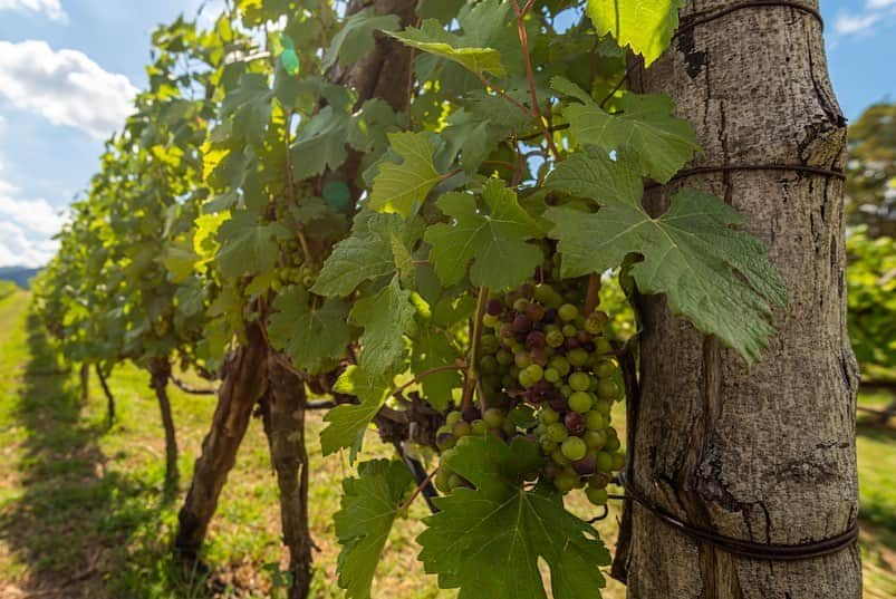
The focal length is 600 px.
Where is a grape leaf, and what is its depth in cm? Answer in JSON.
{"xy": [682, 261], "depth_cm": 37.6}
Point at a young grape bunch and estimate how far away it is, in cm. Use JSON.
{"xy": [545, 388], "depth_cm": 46.2}
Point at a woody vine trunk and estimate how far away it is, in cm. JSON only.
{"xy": [290, 467], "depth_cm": 122.8}
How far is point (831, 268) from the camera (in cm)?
42.9
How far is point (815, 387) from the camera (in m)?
0.413
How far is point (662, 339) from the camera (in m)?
0.458
